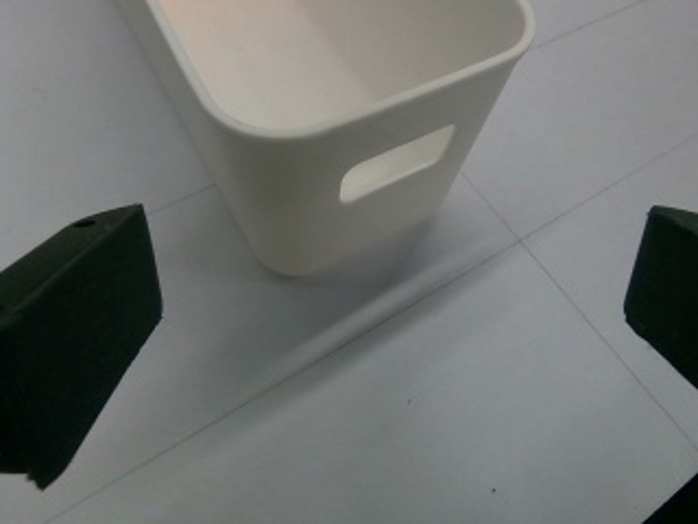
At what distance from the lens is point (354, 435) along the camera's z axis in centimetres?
16.9

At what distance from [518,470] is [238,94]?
0.681ft

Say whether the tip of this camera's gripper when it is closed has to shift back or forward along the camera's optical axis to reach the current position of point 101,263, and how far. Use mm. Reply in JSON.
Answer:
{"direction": "back", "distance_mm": 35}

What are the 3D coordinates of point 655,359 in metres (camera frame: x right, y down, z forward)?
(0.125, 0.040, 0.188)

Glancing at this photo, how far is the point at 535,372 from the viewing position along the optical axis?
183 millimetres

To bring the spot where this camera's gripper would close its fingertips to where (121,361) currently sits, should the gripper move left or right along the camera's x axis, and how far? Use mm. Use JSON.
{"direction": "left", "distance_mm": 45}

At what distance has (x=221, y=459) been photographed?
163mm

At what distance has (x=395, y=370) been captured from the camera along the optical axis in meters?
0.18

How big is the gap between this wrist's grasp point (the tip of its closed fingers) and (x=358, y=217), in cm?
5.9

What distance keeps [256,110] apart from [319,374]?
0.437 ft

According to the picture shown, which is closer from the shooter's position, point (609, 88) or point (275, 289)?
point (275, 289)

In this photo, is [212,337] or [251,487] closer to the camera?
[251,487]

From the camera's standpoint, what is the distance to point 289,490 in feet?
0.53

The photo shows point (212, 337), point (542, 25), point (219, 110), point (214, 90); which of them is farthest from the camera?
point (542, 25)

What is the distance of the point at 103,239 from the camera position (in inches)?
2.91

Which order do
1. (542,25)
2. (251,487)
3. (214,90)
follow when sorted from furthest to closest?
(542,25) → (214,90) → (251,487)

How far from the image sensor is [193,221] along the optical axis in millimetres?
206

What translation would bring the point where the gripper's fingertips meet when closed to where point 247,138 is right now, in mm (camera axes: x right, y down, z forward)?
(-31, -24, 4)

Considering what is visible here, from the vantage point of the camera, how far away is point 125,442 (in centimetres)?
16.5

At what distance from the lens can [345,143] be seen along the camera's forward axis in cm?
12.0

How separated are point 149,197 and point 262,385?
0.10 metres

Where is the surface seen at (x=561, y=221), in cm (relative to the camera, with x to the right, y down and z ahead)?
(9.8, -1.9, 21.5)

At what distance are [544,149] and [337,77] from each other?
4.39 inches

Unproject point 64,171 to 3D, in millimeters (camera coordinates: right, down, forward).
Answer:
(-127, -40, 214)

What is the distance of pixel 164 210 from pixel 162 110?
0.192 feet

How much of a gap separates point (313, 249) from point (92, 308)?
0.10m

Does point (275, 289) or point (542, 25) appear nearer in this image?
point (275, 289)
